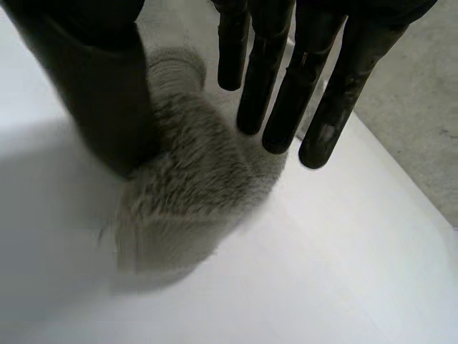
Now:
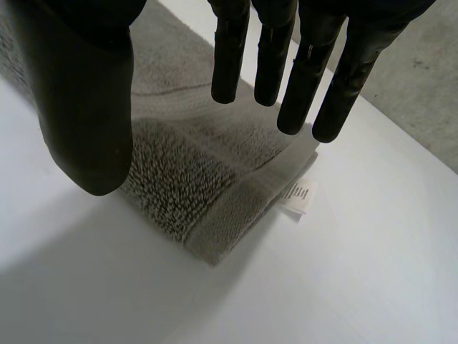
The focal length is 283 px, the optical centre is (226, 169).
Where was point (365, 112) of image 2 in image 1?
[391, 168]
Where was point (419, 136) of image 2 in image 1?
[432, 196]
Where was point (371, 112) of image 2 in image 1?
[395, 168]
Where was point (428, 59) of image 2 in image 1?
[453, 129]
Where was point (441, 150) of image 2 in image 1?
[450, 212]
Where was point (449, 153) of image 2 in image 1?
[457, 217]
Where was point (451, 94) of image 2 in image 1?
out of view
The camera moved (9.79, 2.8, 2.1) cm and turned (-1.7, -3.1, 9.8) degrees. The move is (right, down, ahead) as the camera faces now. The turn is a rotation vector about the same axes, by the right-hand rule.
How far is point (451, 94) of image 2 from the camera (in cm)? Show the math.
Match in image 1: out of view, so can't triangulate
Estimated depth ≈ 53.0 cm
